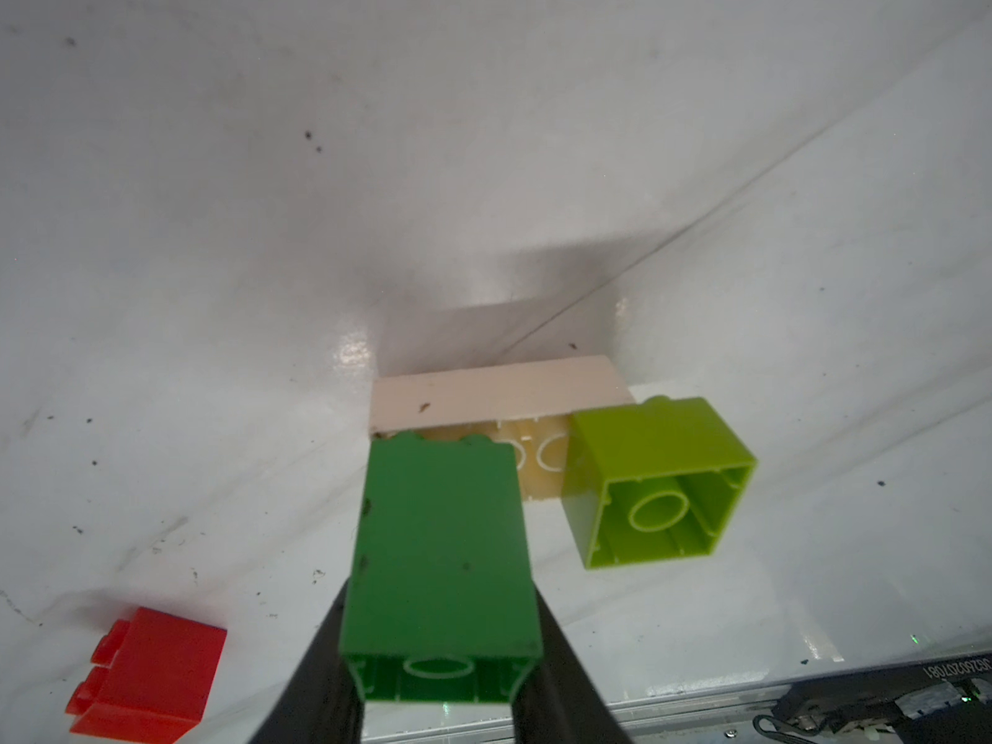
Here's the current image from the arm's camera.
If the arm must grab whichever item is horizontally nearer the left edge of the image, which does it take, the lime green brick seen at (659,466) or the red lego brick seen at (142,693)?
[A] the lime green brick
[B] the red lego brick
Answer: B
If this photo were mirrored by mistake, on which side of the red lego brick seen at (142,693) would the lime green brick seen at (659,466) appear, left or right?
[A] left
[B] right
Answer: A
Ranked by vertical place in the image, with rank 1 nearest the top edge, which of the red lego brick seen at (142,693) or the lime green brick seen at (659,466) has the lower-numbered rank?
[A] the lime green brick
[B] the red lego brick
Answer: A
